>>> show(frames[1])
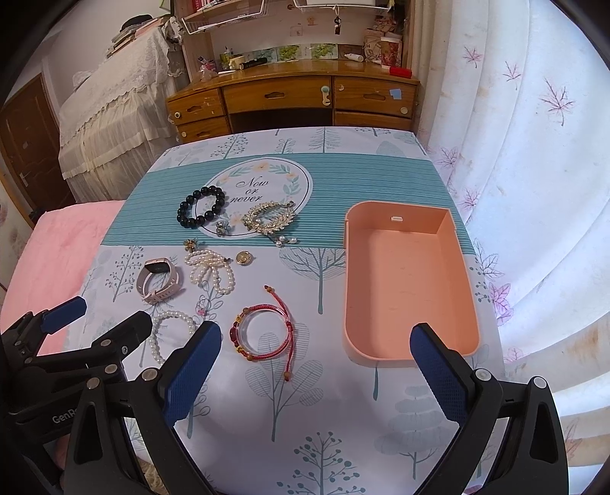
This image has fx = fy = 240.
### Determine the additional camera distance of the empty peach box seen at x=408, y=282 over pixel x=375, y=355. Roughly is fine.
around 5 centimetres

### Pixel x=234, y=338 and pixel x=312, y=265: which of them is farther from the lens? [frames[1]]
pixel x=312, y=265

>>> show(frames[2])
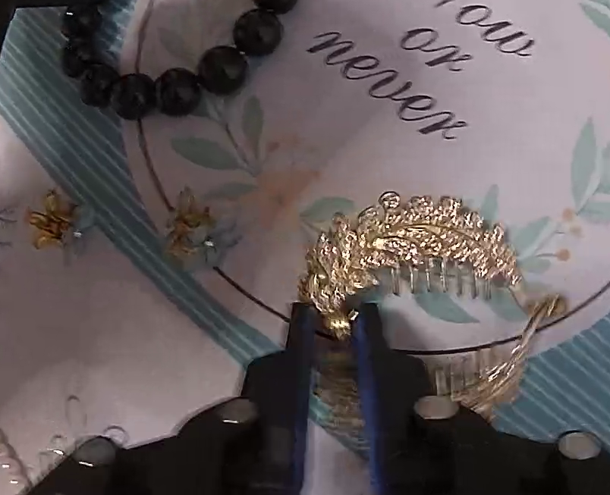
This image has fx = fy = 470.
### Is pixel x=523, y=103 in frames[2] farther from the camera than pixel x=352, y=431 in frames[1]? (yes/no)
no

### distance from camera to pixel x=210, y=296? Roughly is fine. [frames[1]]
around 30 centimetres

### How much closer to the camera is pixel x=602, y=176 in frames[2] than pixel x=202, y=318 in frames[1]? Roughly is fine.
13 centimetres

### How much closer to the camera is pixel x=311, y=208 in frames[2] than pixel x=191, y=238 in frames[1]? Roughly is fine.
20 centimetres

